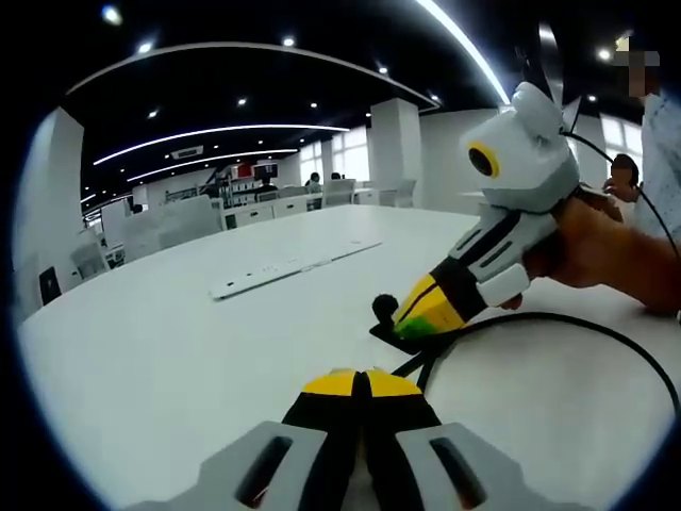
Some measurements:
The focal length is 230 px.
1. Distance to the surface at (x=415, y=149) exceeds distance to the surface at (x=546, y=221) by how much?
393.3 centimeters
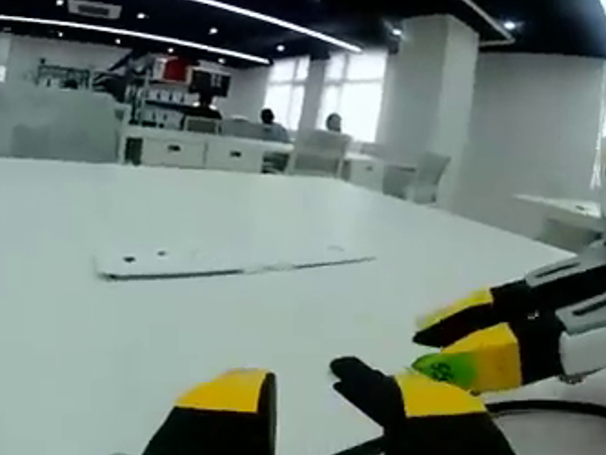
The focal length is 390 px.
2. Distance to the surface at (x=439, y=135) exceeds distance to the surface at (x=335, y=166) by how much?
135.5 centimeters
